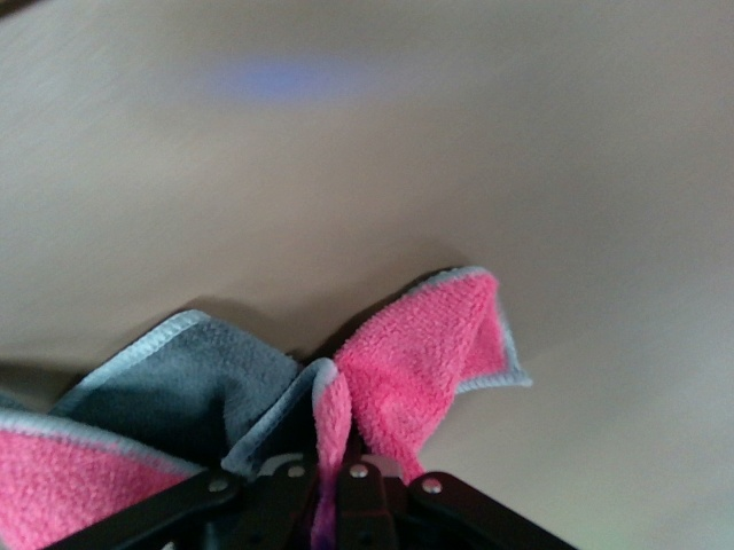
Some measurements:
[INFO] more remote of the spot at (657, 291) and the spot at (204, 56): the spot at (657, 291)
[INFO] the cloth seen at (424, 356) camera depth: 14.6 cm
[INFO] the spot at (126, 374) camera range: 13.9 cm
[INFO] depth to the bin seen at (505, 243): can't see any bin
